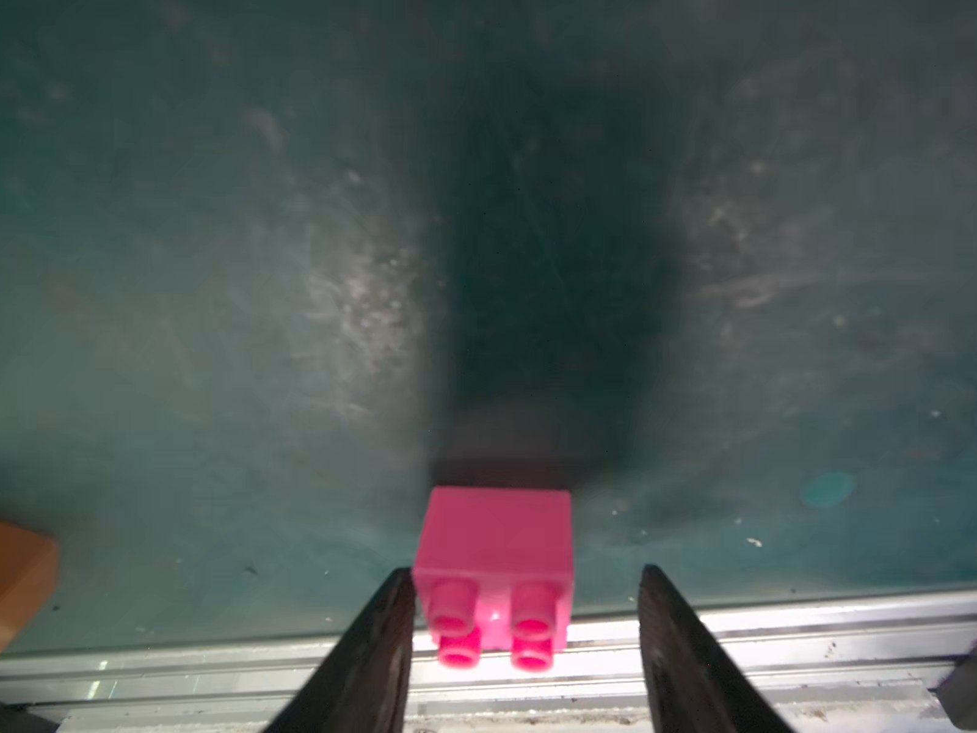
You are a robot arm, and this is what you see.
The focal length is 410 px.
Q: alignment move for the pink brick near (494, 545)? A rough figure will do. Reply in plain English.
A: You point straight at the pink brick near (494, 545) after moving 0 cm to the left and 2 cm up.
